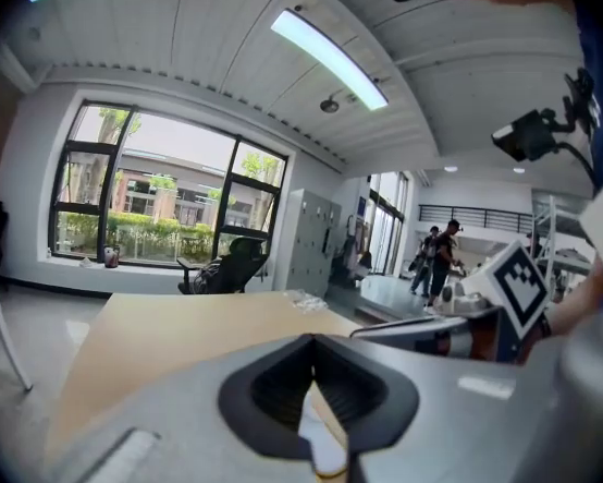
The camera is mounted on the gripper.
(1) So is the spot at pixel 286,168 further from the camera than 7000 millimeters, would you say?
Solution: no
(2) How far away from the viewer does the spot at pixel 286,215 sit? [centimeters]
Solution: about 248.2 centimeters
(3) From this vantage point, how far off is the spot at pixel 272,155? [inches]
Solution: about 102.2 inches
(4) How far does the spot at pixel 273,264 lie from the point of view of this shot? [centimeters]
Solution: about 255.7 centimeters
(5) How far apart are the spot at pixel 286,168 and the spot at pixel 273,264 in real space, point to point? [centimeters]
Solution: about 163.8 centimeters
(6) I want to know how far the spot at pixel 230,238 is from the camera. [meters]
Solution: about 2.393 meters
